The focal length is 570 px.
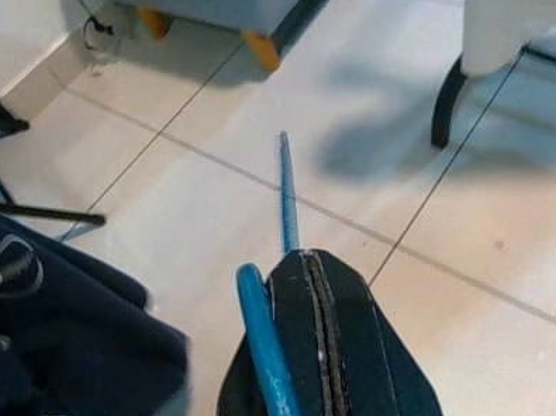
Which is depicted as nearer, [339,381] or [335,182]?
[339,381]

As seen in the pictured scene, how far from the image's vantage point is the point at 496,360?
0.787 m

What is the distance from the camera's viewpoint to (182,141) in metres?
1.158

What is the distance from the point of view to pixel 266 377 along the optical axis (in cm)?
6.9

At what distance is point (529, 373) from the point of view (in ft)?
2.520

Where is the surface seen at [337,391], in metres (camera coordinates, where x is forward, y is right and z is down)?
(0.071, 0.007, 0.023)

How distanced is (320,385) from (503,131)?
987mm

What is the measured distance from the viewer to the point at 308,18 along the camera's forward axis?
4.139 feet

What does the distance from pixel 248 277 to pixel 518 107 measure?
1.010m

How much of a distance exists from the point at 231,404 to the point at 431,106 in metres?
1.028

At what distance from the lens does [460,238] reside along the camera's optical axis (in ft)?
2.918

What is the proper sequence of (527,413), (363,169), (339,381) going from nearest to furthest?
(339,381), (527,413), (363,169)

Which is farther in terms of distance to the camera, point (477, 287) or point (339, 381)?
point (477, 287)

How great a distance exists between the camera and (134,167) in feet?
3.777

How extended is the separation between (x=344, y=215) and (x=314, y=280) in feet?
2.888

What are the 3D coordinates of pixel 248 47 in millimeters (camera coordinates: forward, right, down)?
(1267, -69, -365)

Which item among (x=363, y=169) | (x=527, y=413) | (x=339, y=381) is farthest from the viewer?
(x=363, y=169)

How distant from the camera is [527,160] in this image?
0.930 m

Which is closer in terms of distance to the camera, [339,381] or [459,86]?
[339,381]

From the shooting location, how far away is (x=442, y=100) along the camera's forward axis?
917 mm

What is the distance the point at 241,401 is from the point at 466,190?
2.996 feet

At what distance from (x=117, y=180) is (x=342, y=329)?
1119 millimetres

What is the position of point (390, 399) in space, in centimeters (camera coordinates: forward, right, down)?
(7.3, 1.4, 2.4)
